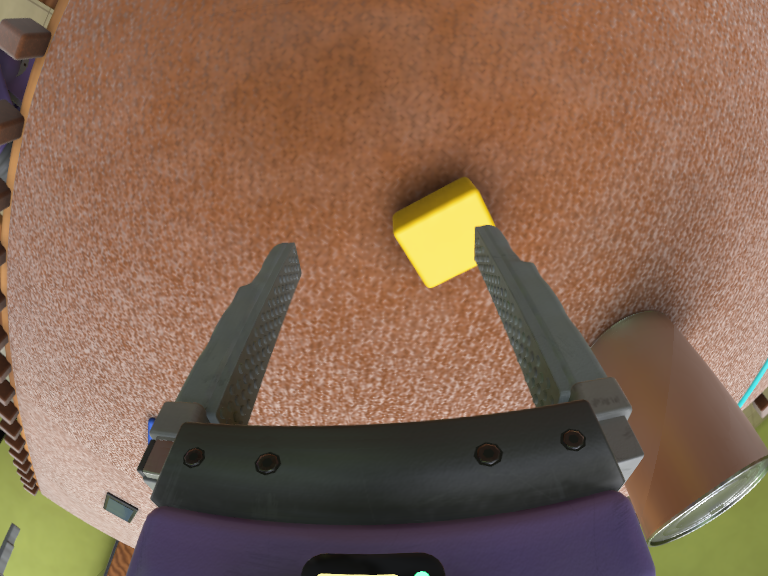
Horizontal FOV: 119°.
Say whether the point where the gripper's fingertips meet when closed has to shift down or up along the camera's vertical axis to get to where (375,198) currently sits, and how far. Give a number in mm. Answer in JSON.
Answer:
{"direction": "up", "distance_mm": 44}

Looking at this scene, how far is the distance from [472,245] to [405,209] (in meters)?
0.052

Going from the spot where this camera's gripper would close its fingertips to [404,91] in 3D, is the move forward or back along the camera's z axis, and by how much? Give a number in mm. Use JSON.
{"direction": "forward", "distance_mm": 46}

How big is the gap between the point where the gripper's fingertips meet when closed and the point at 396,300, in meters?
0.131

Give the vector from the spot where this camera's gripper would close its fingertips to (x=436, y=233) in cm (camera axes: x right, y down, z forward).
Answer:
(3.2, -1.6, 6.0)

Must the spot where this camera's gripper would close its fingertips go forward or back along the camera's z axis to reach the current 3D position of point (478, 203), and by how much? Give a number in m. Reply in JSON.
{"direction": "forward", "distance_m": 0.049}

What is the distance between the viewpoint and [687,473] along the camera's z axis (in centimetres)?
17.3

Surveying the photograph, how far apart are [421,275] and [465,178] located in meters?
0.071

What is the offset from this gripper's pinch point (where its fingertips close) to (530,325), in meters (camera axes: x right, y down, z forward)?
(0.040, 0.028, -0.070)

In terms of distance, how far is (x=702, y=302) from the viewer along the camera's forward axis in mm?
298

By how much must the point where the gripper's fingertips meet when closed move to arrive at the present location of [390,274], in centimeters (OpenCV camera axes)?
(0.4, 0.7, 11.5)

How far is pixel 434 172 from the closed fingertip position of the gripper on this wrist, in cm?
10.1

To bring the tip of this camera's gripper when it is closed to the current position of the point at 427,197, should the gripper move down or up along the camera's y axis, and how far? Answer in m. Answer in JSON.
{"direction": "up", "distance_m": 0.043}

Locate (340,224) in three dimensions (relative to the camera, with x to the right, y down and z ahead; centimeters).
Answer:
(-3.1, -4.5, 26.1)

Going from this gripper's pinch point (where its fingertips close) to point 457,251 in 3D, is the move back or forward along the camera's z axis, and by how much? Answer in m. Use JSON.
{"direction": "forward", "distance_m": 0.066}

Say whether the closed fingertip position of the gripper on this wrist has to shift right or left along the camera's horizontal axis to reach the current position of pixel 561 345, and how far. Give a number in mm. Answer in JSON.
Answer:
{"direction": "right", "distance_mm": 45}

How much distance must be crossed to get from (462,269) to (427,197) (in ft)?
0.176

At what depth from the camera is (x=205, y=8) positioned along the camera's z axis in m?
0.176

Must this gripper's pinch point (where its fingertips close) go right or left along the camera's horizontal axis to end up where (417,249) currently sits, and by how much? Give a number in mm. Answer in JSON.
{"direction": "right", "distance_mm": 20}

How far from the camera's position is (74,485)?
1.905ft
